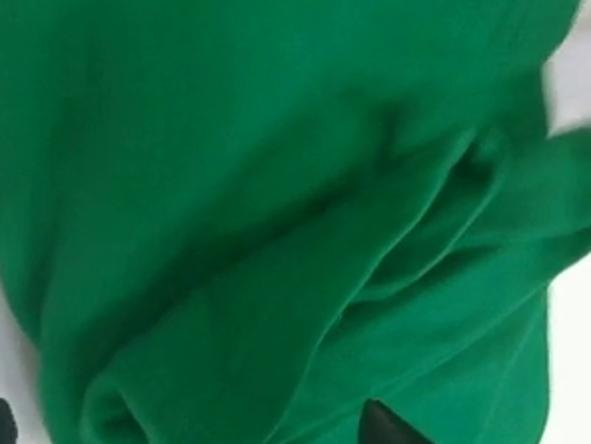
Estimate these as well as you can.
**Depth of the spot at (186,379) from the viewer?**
18.3 cm

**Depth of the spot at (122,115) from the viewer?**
18.1 cm

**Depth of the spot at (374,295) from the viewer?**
20.1 cm

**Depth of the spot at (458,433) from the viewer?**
24.8 cm

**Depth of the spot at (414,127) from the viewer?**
24.1 cm

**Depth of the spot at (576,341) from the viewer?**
35.0 cm

